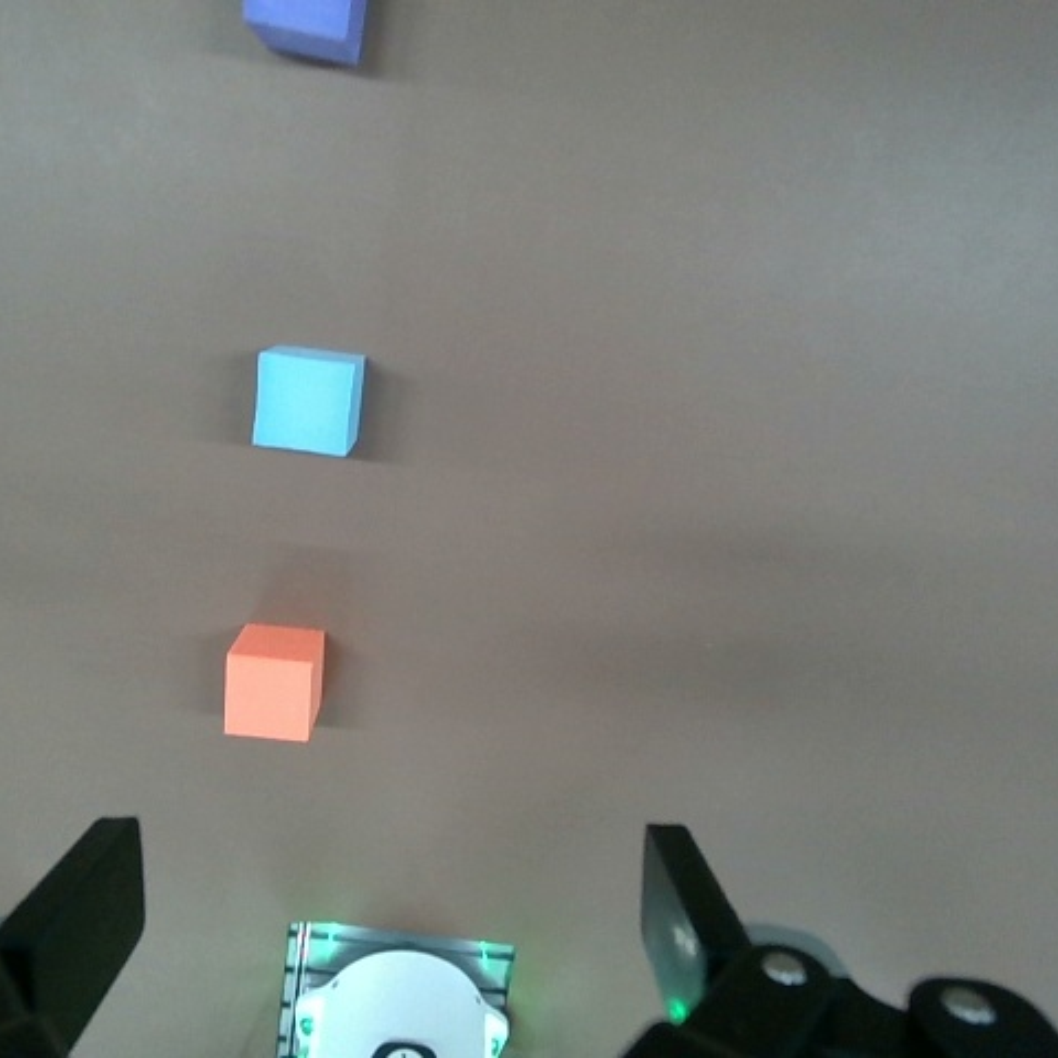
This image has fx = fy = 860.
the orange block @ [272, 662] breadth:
66 millimeters
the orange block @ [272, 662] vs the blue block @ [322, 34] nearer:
the blue block
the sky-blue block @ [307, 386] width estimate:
65 millimeters
